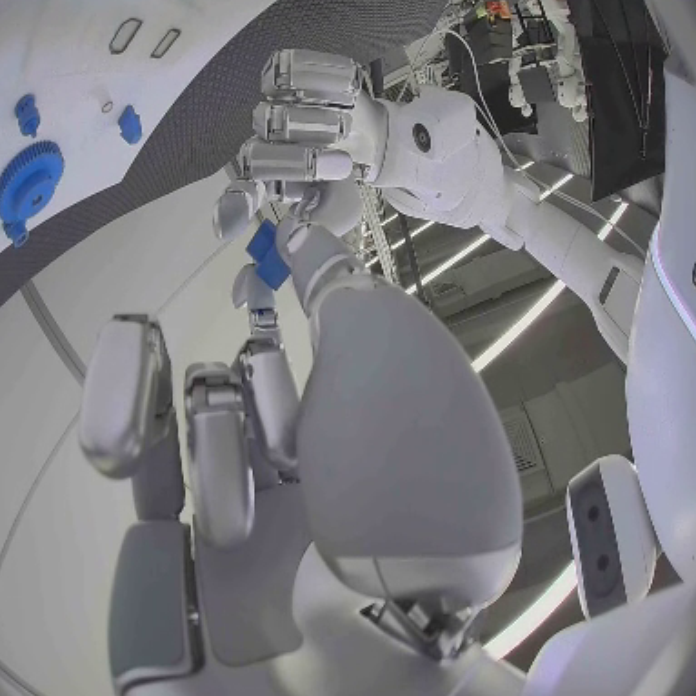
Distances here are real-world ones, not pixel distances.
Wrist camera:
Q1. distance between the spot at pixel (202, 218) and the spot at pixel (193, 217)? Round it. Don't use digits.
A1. five centimetres

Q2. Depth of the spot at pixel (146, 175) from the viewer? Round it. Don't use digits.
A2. twenty-five centimetres

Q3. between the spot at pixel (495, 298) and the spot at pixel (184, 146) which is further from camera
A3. the spot at pixel (495, 298)

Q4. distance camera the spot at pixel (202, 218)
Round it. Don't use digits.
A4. ninety-nine centimetres

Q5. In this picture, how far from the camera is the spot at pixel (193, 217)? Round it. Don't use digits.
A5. ninety-five centimetres

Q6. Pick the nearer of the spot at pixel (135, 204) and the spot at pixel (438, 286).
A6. the spot at pixel (135, 204)

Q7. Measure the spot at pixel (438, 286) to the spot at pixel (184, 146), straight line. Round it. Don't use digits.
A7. three hundred ninety-seven centimetres

